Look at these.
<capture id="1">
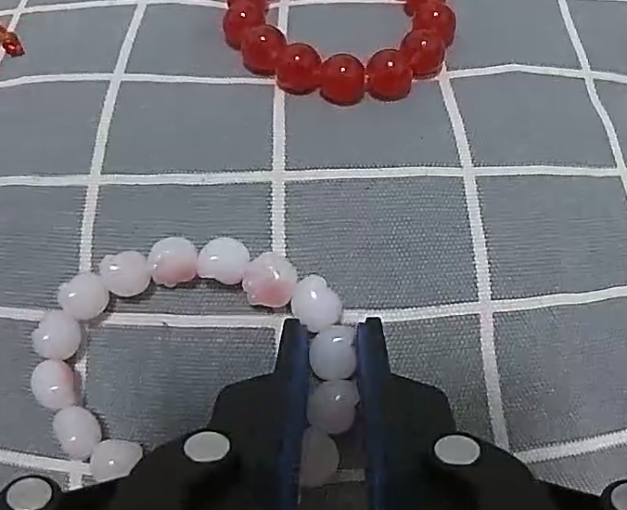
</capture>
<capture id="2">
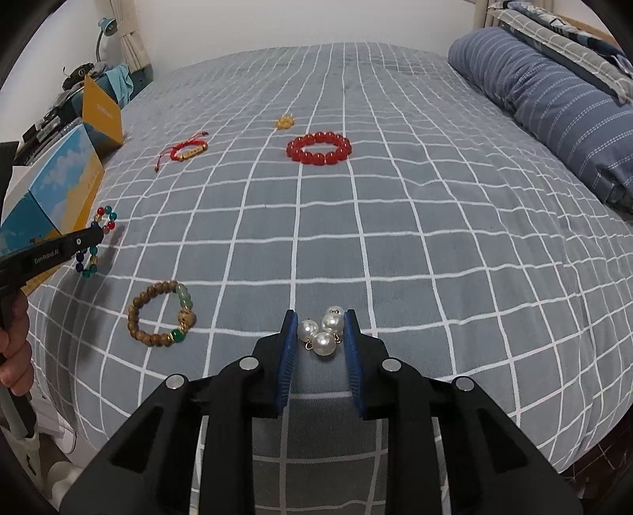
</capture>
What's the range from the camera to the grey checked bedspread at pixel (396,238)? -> 177 millimetres.
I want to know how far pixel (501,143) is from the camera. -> 291 millimetres.
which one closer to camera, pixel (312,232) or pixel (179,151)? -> Pixel (312,232).
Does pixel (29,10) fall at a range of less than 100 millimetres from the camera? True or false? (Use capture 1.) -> False.
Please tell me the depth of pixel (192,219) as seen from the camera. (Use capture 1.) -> 141 millimetres.
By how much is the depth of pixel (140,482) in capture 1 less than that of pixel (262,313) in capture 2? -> 76 millimetres.
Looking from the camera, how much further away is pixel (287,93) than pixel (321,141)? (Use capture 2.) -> 180 millimetres.
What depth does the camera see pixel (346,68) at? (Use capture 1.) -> 155 millimetres.
